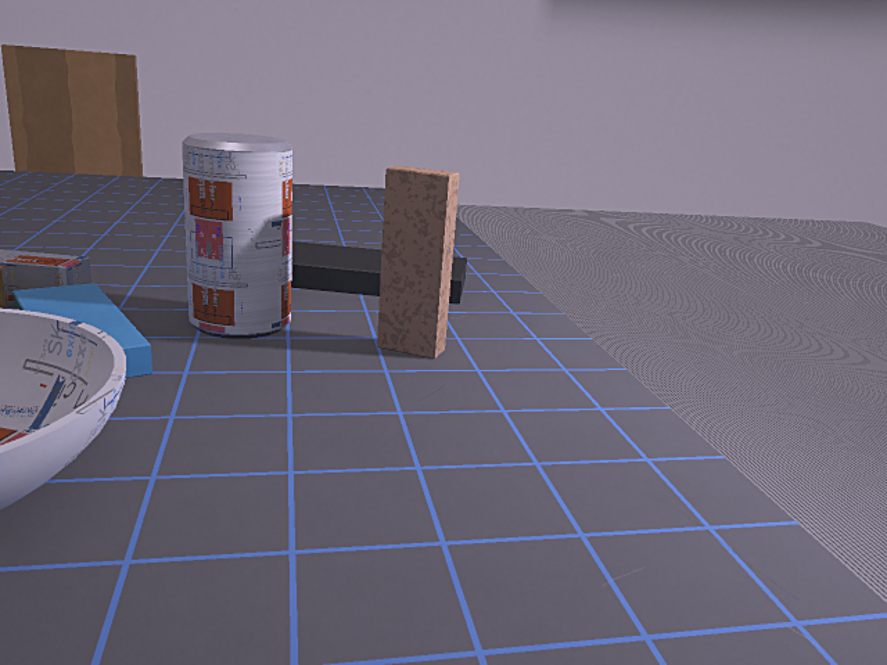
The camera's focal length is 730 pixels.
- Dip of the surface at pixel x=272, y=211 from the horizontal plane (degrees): 90
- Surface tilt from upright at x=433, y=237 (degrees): 0
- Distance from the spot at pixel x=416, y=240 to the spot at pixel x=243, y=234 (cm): 10.5
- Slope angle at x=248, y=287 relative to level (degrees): 90
